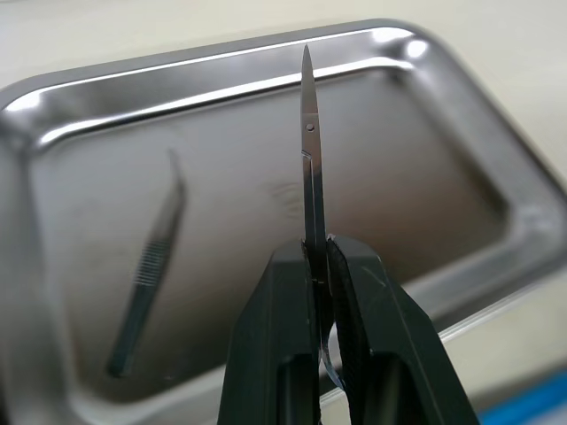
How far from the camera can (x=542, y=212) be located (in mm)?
225

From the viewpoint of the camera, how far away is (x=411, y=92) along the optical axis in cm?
28.1

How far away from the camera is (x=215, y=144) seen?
0.23m

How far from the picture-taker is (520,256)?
21.1cm

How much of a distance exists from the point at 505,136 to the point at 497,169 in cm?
2.5

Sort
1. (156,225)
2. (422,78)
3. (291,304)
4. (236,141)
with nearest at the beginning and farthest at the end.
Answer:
1. (291,304)
2. (156,225)
3. (236,141)
4. (422,78)

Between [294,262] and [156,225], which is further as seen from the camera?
[156,225]

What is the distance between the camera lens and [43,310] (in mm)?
166

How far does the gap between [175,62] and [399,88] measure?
0.569 feet

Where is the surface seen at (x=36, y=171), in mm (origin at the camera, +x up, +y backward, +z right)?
(24, -202, -145)

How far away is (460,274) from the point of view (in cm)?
20.3

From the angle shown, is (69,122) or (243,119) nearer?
(69,122)

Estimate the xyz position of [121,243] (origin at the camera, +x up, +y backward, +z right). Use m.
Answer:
(-0.017, -0.192, -0.090)

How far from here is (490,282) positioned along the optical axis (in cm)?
20.2

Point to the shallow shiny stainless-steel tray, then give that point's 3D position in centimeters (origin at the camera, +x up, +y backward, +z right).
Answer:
(460,115), at (7.6, -27.1, 13.8)

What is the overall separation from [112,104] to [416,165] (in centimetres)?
20.7

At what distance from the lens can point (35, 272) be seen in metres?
0.18

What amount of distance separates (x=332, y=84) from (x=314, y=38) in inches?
1.46
